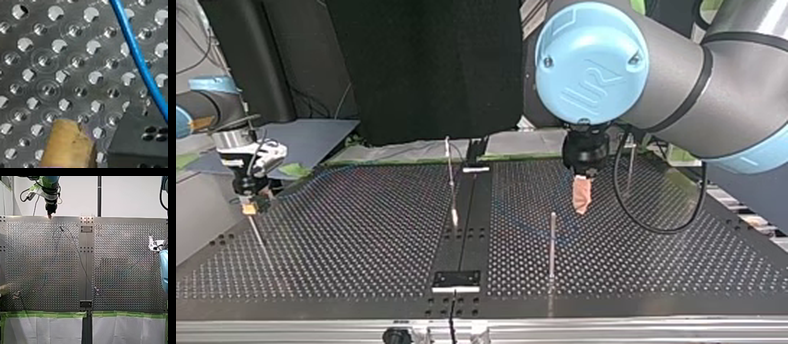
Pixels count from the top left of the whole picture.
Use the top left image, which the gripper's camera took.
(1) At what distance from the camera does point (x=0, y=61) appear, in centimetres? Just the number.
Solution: 28.8
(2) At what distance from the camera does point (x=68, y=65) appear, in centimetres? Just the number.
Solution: 27.9
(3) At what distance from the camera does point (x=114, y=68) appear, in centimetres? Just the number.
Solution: 27.3
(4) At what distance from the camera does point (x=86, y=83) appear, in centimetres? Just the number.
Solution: 28.3
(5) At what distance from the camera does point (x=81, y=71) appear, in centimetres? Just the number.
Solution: 27.9
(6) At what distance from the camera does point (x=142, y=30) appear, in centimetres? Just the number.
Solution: 25.7
